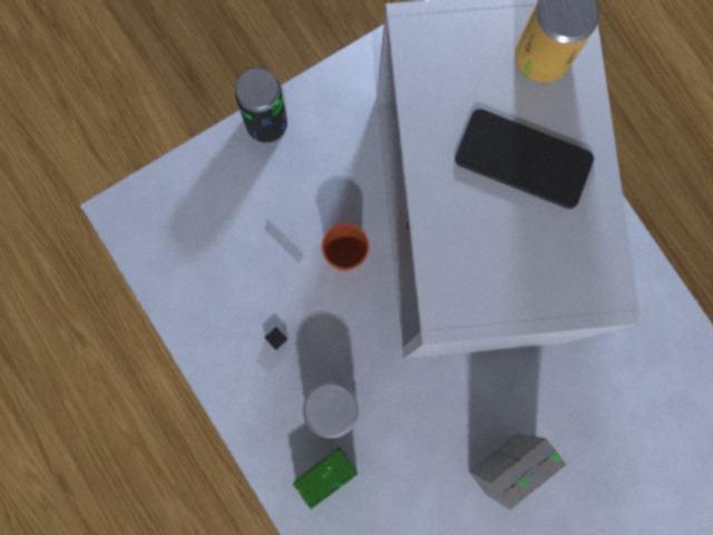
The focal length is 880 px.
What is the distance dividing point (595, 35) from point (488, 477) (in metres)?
0.554

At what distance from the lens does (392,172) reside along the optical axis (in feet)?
4.271

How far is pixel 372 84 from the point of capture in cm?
133.8

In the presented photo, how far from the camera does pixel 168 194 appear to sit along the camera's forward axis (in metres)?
1.307

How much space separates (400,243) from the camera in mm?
1286

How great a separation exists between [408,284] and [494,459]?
27.4 cm

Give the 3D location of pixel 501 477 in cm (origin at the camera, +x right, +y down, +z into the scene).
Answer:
(17.8, 25.6, 107.1)

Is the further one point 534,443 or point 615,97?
point 615,97

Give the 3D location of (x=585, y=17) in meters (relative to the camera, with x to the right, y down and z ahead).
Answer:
(0.233, -0.255, 0.892)

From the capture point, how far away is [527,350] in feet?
4.199

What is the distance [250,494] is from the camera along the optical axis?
79.00 inches

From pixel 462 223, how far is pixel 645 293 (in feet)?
1.472

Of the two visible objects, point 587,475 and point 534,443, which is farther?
point 587,475

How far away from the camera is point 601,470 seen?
1.255 m

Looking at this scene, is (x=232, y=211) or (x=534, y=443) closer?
(x=534, y=443)

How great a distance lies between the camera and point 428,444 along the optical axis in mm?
1258

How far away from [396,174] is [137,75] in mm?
1088
